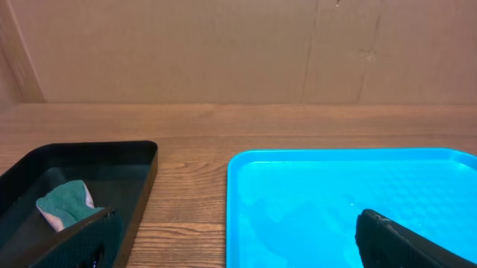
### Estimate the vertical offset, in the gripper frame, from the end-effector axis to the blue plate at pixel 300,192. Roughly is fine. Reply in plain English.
The up/down offset of the blue plate at pixel 300,192 from the tool axis, in the gripper's frame, is 6 inches down.

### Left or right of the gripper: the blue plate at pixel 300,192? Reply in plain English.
The lateral correction needed for the blue plate at pixel 300,192 is to the right.

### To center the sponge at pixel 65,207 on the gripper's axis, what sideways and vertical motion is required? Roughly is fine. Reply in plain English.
The in-plane displacement from the gripper axis to the sponge at pixel 65,207 amounts to 8 inches to the left and 5 inches down.

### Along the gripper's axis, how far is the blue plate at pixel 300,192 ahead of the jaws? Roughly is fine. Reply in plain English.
The fingertips would come level with the blue plate at pixel 300,192 after a forward move of 8 inches.

